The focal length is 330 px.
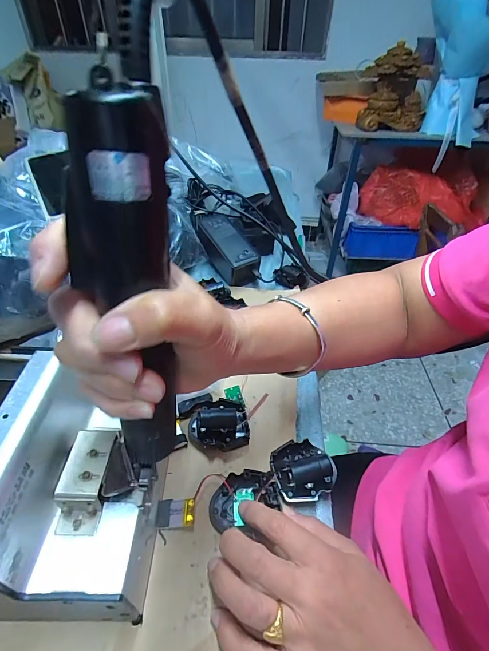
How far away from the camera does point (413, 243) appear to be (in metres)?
1.471

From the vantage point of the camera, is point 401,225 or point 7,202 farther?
point 401,225

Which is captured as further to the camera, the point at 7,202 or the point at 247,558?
the point at 7,202

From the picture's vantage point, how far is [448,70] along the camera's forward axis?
3.722 feet

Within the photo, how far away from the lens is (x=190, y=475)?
322mm

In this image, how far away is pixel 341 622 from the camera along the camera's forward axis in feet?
0.685

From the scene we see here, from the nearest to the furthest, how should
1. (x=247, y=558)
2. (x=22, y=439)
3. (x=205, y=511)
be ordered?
(x=22, y=439) → (x=247, y=558) → (x=205, y=511)

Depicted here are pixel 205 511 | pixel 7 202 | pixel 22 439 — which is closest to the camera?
pixel 22 439

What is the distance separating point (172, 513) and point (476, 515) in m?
0.216

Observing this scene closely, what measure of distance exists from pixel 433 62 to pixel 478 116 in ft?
0.965

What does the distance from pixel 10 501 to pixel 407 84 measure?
1591 mm

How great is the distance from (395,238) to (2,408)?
1.565 m

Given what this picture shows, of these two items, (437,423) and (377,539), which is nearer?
(377,539)

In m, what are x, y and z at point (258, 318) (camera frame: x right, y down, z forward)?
(0.010, -0.005, 0.237)

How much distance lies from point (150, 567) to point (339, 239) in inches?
59.75

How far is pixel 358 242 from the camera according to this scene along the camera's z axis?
149.1 centimetres

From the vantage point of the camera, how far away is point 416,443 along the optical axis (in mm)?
1122

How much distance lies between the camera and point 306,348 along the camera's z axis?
0.261 metres

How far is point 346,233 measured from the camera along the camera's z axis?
1.517 meters

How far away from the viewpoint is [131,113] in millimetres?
117

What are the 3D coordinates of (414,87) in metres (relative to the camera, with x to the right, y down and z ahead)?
(0.625, -0.875, 1.226)

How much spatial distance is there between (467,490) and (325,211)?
1817 millimetres

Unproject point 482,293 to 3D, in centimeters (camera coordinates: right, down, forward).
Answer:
(18.1, -2.4, 25.3)
